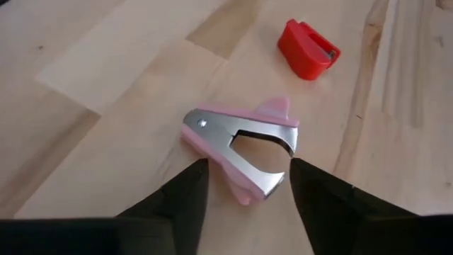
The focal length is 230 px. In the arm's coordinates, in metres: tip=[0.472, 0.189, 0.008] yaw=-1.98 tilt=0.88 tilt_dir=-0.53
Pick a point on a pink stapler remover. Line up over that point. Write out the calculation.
Pink stapler remover: at (218, 130)
Where the gripper would land: (254, 166)
Offset right in the picture: about -0.018 m
Offset up in the picture: about 0.015 m
Picture right, in the arm's axes = (cos(yaw), sin(yaw)) = (cos(-1.98), sin(-1.98)) = (-0.398, -0.917)
Picture up, in the arm's axes = (-sin(yaw), cos(yaw)) = (0.917, -0.398)
Move = offset right * picture right + offset up * picture up = -0.018 * (-0.398, -0.917) + 0.015 * (0.917, -0.398) = (0.021, 0.011) m
Goal = tip + move = (0.472, 0.189) + (0.021, 0.011) = (0.493, 0.200) m
Distance to move = sqrt(0.021^2 + 0.011^2) = 0.024 m
Lined up before the move (within 0.02 m)? 0.024 >= 0.02, so no
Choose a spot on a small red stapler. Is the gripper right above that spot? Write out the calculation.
Small red stapler: at (308, 42)
Where the gripper would land: (254, 166)
Offset right in the picture: about 0.035 m
Offset up in the picture: about 0.077 m
Picture right, in the arm's axes = (cos(yaw), sin(yaw)) = (cos(-1.98), sin(-1.98)) = (-0.398, -0.917)
Picture up, in the arm's axes = (-sin(yaw), cos(yaw)) = (0.917, -0.398)
Move = offset right * picture right + offset up * picture up = 0.035 * (-0.398, -0.917) + 0.077 * (0.917, -0.398) = (0.057, -0.063) m
Goal = tip + move = (0.472, 0.189) + (0.057, -0.063) = (0.529, 0.126) m
Distance to move = sqrt(0.057^2 + (-0.063)^2) = 0.085 m
Lined up (within 0.02 m)? 0.085 >= 0.02, so no
